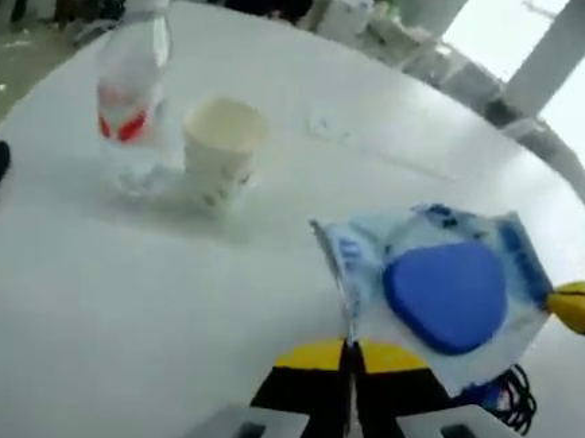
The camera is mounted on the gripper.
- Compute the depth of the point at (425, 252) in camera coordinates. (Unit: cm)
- Depth: 16.5 cm.
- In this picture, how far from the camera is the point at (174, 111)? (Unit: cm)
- Maybe 31.8 cm.
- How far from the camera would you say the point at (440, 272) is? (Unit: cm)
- 15.8 cm from the camera.
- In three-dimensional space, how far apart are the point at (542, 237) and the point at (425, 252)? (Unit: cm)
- That's roughly 57.4 cm.
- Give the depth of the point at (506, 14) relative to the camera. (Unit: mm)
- Roughly 2086 mm.
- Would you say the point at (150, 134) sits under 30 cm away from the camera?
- Yep
